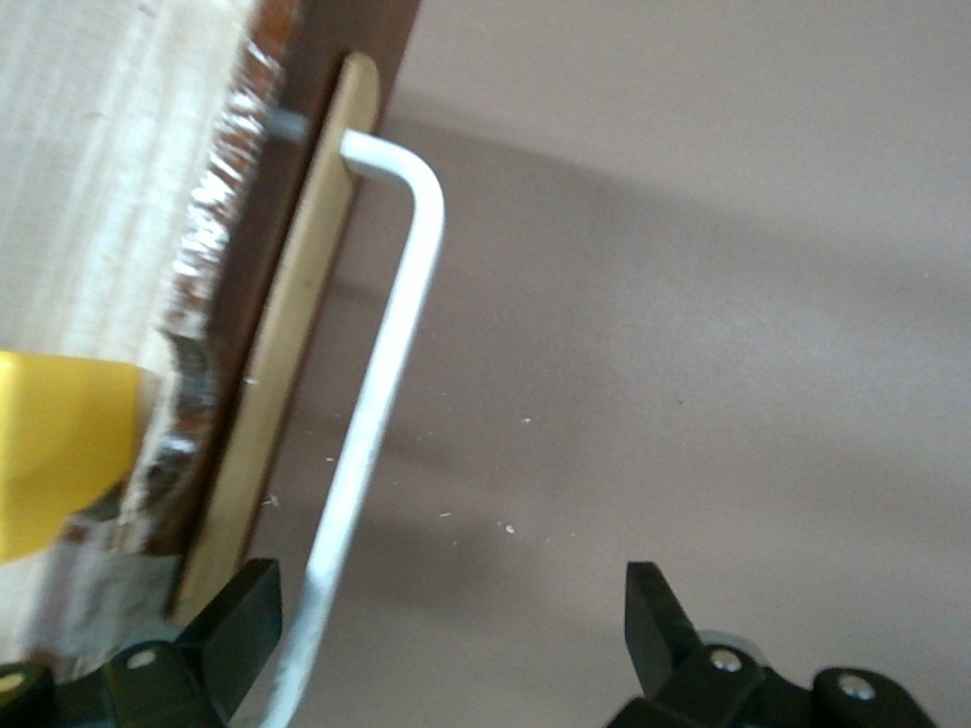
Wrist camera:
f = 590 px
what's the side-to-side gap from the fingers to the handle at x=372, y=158 That's 2.0 cm to the left.
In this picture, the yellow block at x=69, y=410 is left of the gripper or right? Left, as far as I can tell.
